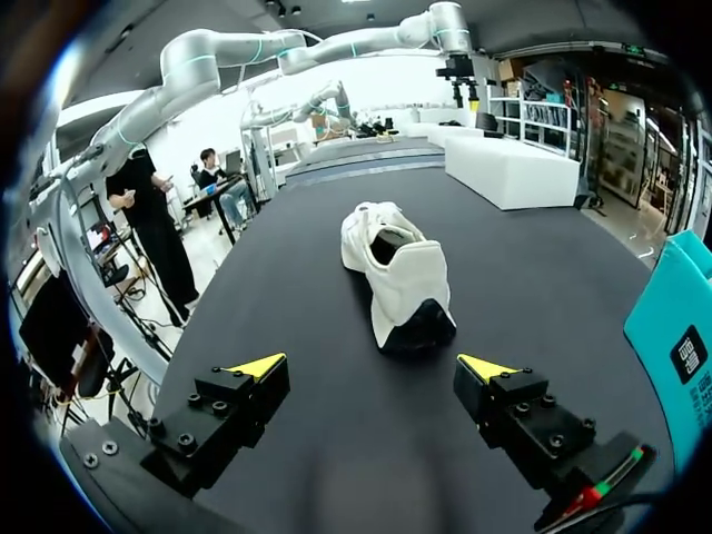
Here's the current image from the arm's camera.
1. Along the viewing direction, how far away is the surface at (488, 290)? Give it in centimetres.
29.7cm
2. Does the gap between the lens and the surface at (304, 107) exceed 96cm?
yes
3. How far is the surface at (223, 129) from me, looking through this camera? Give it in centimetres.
348.2cm
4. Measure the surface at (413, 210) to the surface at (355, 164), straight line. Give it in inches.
32.4in
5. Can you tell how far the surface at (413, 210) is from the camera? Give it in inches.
21.0in
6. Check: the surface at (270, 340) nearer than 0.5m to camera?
yes
